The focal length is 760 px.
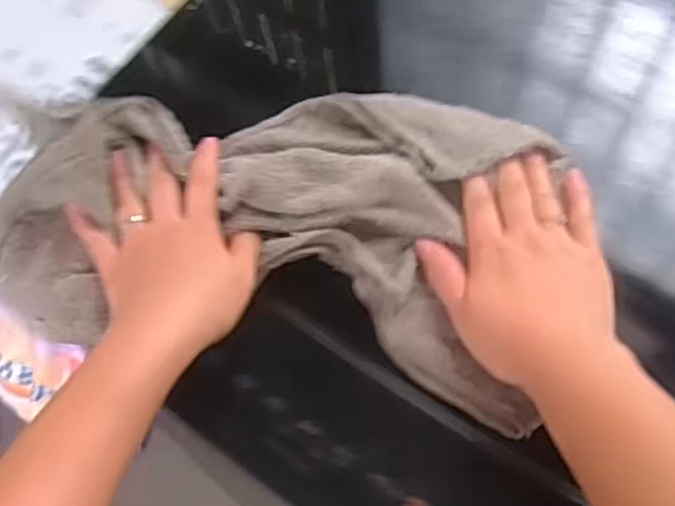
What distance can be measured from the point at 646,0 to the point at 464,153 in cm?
77.2

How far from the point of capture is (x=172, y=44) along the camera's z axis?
2.071 meters

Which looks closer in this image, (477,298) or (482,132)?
(477,298)

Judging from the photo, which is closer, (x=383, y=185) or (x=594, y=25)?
(x=383, y=185)

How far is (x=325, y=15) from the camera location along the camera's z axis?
1758mm

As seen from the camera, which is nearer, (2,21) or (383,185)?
(383,185)

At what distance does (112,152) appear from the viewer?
1.682ft

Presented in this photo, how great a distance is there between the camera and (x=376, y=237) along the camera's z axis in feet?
1.611

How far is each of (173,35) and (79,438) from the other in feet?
6.091

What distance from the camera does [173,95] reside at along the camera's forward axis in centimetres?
210.9

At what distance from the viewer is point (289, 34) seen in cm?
185.7

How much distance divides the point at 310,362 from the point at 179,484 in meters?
0.921

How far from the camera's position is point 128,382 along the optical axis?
0.380 metres

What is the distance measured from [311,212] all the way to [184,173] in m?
0.093

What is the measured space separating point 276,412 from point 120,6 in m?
0.407

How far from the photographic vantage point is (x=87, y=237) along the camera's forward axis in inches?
19.23

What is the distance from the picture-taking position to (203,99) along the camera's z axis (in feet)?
7.061

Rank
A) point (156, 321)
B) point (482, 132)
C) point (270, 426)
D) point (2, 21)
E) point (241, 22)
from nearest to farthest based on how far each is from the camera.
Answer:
point (156, 321) → point (270, 426) → point (482, 132) → point (2, 21) → point (241, 22)

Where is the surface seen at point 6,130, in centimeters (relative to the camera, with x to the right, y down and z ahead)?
(-28.1, -10.4, 63.0)

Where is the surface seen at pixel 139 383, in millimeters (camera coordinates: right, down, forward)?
(-101, 67, 382)

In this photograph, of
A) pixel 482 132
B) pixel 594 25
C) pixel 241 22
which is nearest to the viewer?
pixel 482 132

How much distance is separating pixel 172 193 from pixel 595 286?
267 mm

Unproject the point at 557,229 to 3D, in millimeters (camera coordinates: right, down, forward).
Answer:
(134, -14, 468)
